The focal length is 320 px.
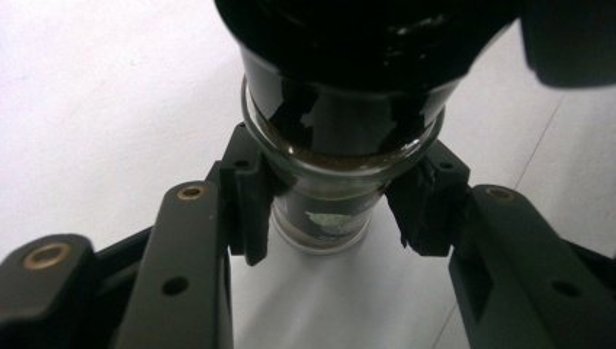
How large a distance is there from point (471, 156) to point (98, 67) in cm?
19.8

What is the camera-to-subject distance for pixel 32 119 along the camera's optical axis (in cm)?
15.4

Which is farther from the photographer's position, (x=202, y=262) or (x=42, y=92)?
(x=42, y=92)

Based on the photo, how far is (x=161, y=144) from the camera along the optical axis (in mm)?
150

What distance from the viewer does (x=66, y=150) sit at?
0.147m

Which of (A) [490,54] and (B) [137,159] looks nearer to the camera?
(B) [137,159]

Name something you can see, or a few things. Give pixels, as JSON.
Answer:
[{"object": "small glass jar", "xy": [330, 211]}]

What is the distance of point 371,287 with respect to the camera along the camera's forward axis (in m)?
0.123

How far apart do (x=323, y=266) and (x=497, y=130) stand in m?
0.110

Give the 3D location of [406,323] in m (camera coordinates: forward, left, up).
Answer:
(0.118, -0.037, -0.056)

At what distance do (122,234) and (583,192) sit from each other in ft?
0.667

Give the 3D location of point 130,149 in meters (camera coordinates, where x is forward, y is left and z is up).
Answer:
(0.148, 0.084, 0.012)

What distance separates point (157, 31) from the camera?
0.597 feet

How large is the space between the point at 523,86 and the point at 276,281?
163mm

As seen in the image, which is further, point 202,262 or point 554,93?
point 554,93

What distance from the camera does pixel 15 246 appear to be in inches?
5.06

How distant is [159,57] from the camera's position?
17.3cm

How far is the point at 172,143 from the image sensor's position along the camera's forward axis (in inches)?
5.91
